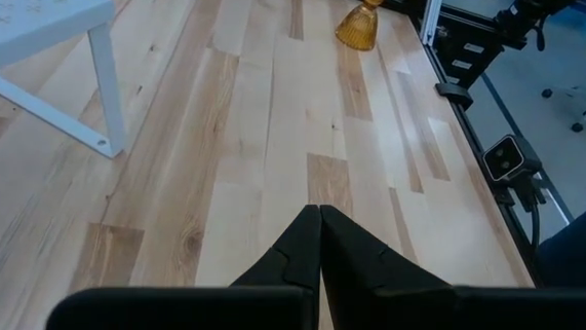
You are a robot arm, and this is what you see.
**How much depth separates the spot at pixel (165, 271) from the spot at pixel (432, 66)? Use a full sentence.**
The front-to-back separation from the spot at pixel (165, 271) back to the spot at pixel (432, 66) is 33 cm.

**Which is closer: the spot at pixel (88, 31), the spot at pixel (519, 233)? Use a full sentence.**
Out of the spot at pixel (88, 31) and the spot at pixel (519, 233), closest to the camera is the spot at pixel (88, 31).

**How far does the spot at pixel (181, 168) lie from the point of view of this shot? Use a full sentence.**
From where the picture was taken, the spot at pixel (181, 168) is about 30 cm away.

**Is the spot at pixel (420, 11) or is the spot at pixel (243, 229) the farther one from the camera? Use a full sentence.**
In this photo, of the spot at pixel (420, 11) and the spot at pixel (243, 229), the more distant one is the spot at pixel (420, 11).

